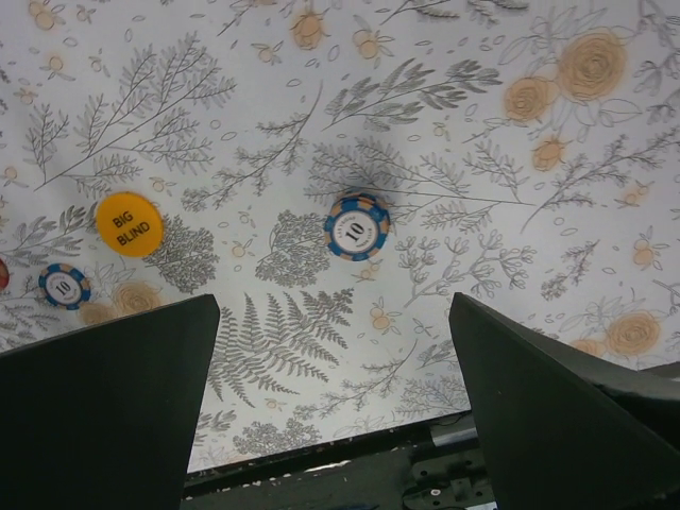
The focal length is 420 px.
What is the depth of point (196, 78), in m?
0.266
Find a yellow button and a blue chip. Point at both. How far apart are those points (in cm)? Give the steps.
Yellow button: at (129, 222), depth: about 30.2 cm
Blue chip: at (65, 286), depth: about 32.6 cm
Difference across the image: about 7.9 cm
Depth difference = 32.6 - 30.2 = 2.4 cm
Total distance = sqrt(difference across the image^2 + depth difference^2) = sqrt(7.9^2 + 2.4^2) = 8.3 cm
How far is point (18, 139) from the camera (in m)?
0.287
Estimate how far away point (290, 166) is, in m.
0.284
